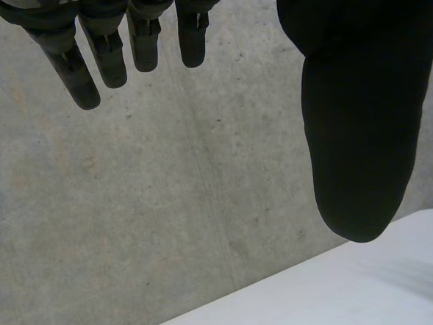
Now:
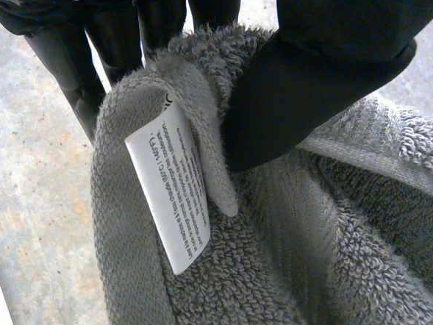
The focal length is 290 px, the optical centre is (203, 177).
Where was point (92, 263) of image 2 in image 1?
[28, 160]
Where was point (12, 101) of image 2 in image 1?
out of view
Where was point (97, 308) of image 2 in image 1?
[28, 207]
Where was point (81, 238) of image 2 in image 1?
[17, 130]
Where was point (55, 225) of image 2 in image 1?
out of view
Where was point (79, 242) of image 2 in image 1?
[13, 133]
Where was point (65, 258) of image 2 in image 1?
out of view
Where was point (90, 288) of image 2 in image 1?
[23, 186]
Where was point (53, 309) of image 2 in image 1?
out of view
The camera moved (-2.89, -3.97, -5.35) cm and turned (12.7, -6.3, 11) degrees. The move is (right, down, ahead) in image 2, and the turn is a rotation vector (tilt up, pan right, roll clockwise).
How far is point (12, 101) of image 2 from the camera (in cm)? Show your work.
In image 1: out of view, so can't triangulate
Depth by eye ≈ 78.6 cm
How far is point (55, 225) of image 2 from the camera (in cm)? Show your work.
In image 1: out of view, so can't triangulate
Depth by eye ≈ 70.9 cm
